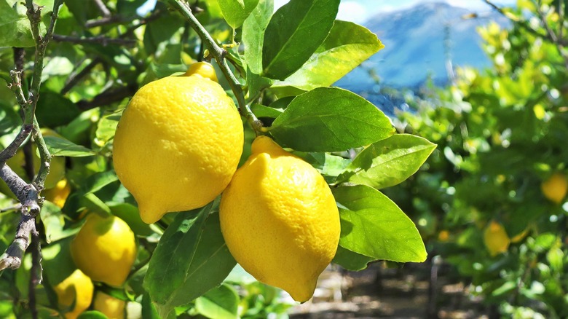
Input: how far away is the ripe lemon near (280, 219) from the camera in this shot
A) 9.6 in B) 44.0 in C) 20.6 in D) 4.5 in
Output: C
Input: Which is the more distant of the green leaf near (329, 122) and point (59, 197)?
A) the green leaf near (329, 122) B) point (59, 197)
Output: B
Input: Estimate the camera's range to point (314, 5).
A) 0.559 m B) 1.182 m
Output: A
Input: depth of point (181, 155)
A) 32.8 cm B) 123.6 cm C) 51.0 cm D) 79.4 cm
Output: C
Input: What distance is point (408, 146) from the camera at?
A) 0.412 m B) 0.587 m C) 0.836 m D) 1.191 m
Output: B
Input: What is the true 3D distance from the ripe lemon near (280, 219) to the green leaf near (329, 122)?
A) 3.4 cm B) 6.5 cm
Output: B
